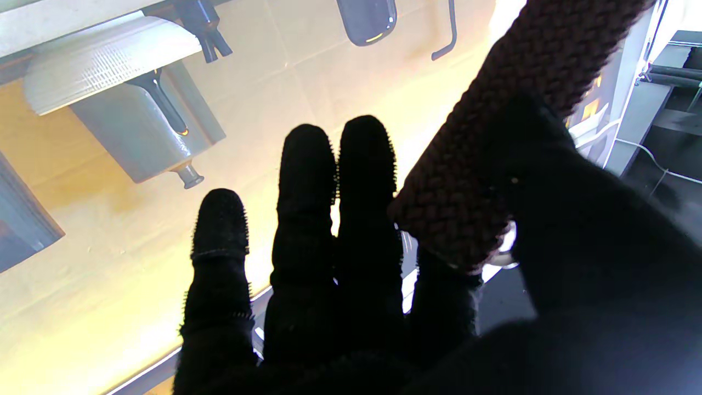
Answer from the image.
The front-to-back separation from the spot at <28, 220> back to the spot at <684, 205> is 235.5 cm.
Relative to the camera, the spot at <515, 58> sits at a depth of 9.8 cm.
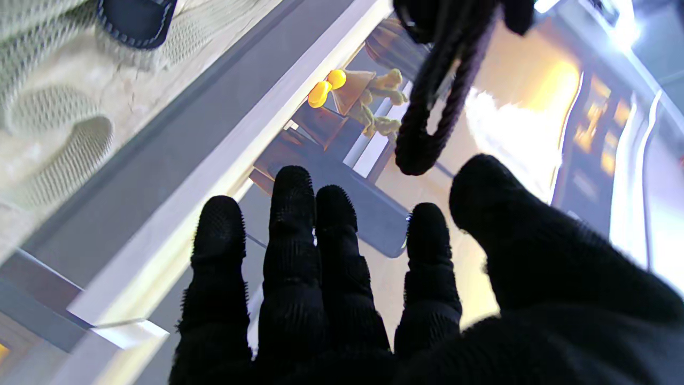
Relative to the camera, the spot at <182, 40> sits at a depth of 31.8 cm.
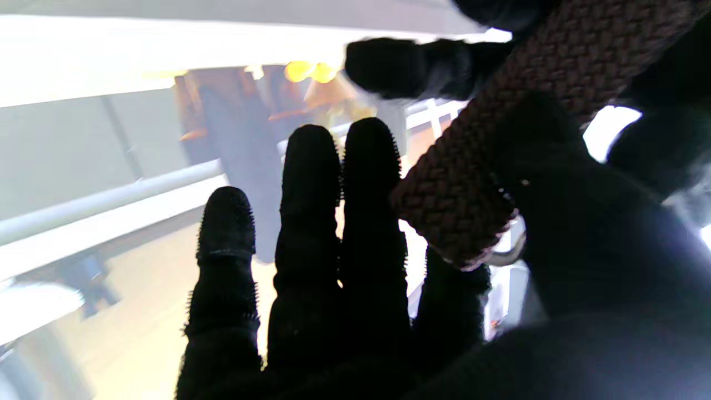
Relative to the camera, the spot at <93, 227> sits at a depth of 28.0 cm.
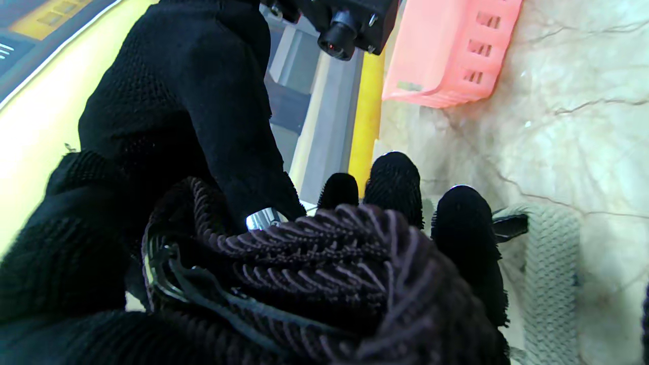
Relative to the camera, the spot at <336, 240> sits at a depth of 6.1 cm.
